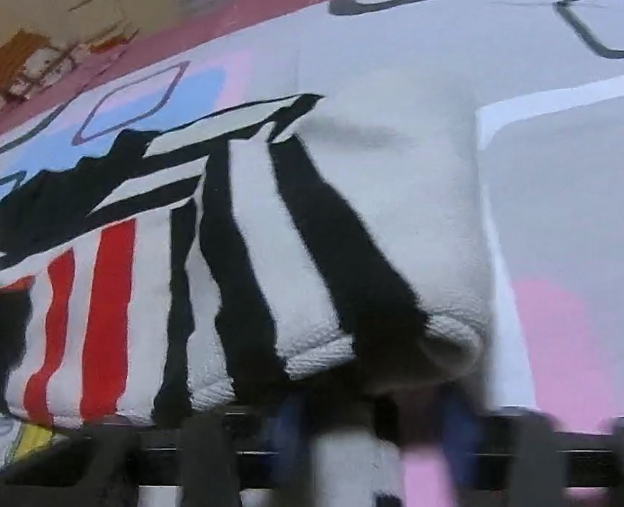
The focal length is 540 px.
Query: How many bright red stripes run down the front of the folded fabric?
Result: Two main ones
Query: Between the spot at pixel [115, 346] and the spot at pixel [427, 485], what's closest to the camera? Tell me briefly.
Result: That's the spot at pixel [427, 485].
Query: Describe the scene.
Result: A folded piece of off-white fabric with black and red stripes lies on a pale sheet printed with rounded shapes in pink, blue and grey. Dark, blurry gripper parts cross the bottom of the view.
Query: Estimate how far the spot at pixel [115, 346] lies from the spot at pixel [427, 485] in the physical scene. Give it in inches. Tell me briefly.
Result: Estimated: 5.0 inches.
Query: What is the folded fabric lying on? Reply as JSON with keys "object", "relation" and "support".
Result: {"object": "folded fabric", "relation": "on", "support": "patterned sheet"}
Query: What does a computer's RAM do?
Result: It temporarily holds the data and programs the computer is using so they can be reached quickly.
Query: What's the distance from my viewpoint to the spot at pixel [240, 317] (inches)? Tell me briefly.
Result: Close to 5.5 inches.
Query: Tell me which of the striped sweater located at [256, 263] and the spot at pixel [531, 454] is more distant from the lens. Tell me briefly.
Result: I'd go with the striped sweater located at [256, 263].
